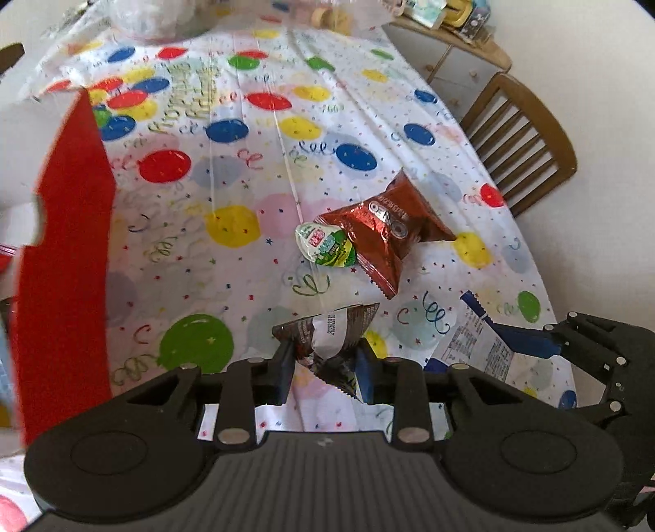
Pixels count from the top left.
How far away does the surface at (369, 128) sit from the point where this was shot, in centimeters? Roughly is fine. 34 centimeters
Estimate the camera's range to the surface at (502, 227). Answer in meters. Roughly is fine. 0.34 meters
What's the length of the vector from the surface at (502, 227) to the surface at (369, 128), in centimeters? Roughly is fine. 21 centimeters
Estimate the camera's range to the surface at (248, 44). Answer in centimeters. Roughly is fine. 36 centimeters
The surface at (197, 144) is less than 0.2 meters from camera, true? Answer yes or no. No
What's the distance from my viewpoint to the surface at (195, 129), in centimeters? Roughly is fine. 27 centimeters
